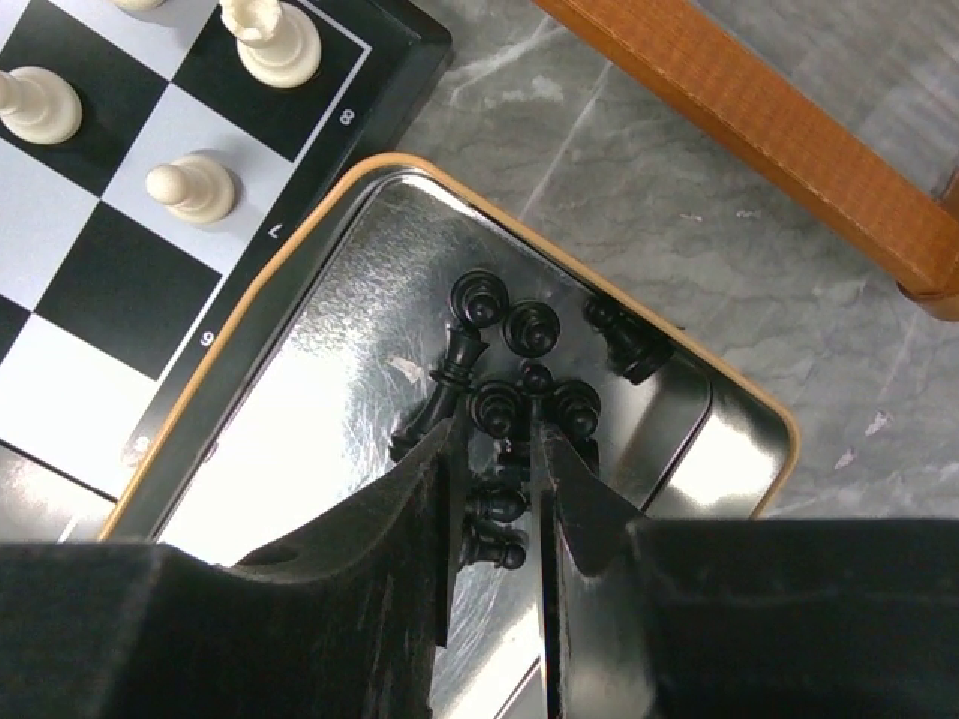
[request] please estimate depth for the board
a: 15.2 centimeters
b: 23.0 centimeters
[reply] a
[request] Planning a pinch grasp on the black pawn at column 531, row 328: how wide is it?
[reply] 1.5 centimeters.
[request] Calculate the distance from the tray at column 306, row 388 to the board at column 59, row 295.
a: 13.2 centimeters
b: 6.1 centimeters
c: 28.7 centimeters
[reply] b
